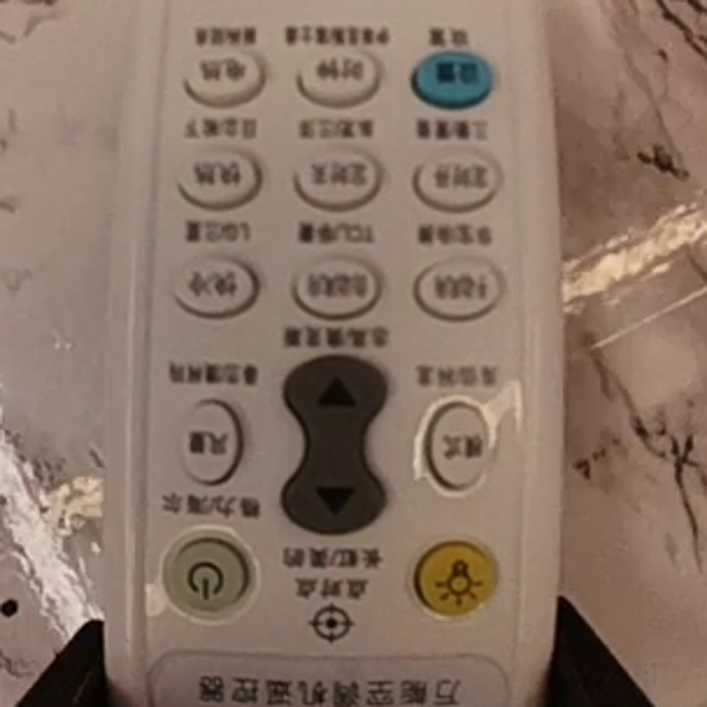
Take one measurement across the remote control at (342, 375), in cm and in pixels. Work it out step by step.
Actual size ≈ 4.7 cm
Endpoints: (109, 371), (558, 379)
Size in pixels = √((558 − 109)² + (379 − 371)²) = 449 px
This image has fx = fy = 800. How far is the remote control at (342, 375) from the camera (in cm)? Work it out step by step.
Distance from the camera = focal length × actual size / size in pixels = 800 × 4.7 / 449 = 8.4 cm
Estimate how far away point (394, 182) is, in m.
0.083
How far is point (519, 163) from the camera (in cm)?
8.3
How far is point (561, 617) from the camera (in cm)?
8.5
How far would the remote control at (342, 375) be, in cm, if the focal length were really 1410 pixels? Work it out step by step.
Distance from the camera = focal length × actual size / size in pixels = 1410 × 4.7 / 449 = 14.8 cm
